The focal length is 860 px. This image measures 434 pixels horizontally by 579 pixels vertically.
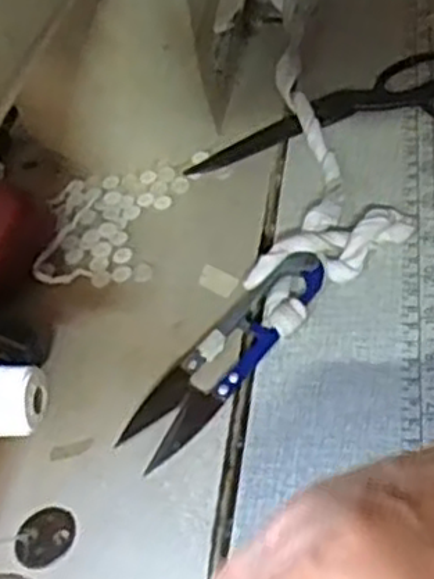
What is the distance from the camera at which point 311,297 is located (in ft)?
1.35

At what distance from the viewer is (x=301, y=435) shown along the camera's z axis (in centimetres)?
36.7

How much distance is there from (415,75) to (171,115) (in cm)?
14.9

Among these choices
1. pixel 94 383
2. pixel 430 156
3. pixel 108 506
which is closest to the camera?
pixel 108 506

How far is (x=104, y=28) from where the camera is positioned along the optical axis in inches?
16.83

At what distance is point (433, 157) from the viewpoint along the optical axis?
0.46 m

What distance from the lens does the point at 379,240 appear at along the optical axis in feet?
1.36

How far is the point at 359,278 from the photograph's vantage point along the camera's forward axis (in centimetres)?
41.2

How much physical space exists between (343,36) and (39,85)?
199 millimetres

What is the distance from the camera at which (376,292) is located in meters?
0.41

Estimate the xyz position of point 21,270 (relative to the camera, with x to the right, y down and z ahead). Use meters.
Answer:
(-0.098, -0.011, 0.459)

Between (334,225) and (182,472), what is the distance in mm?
140

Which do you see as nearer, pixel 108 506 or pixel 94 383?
pixel 108 506

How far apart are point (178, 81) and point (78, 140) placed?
2.53 inches

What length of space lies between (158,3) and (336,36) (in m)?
0.15

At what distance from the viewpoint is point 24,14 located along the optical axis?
0.30 meters

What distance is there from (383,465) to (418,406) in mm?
107

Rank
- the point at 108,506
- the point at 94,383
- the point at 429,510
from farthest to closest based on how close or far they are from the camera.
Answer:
the point at 94,383 > the point at 108,506 > the point at 429,510

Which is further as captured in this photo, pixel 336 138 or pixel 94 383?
pixel 336 138

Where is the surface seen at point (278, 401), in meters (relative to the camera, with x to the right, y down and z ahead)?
(0.027, 0.048, 0.381)

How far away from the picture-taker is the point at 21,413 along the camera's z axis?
0.25 m

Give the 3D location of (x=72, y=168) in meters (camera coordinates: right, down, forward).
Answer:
(-0.081, -0.070, 0.506)

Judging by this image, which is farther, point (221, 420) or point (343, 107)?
point (343, 107)
